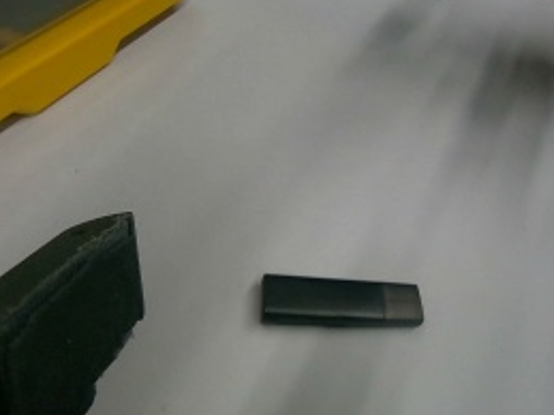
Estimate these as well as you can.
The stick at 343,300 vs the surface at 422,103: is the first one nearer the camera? Yes
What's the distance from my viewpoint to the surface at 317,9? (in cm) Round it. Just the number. 30
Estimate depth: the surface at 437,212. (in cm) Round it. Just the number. 21
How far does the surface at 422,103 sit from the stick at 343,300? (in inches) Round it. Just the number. 6
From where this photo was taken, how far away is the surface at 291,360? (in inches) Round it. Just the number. 6
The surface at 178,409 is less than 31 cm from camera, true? Yes
